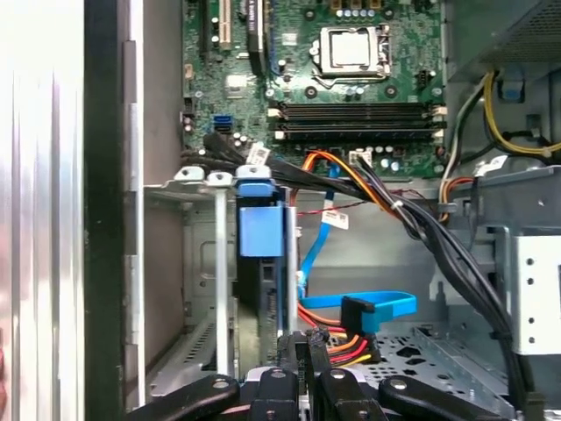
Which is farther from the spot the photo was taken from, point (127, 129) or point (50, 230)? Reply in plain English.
As for point (127, 129) and point (50, 230), the farther away is point (50, 230).

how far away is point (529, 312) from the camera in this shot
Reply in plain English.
The distance from the camera to point (529, 312) comes out to 6.9 inches.

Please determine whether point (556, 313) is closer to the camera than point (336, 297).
Yes

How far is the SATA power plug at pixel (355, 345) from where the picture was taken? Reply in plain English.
The SATA power plug at pixel (355, 345) sits 7.0 inches from the camera.

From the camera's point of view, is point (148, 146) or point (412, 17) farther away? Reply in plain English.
Comparing point (148, 146) and point (412, 17), the more distant object is point (412, 17).

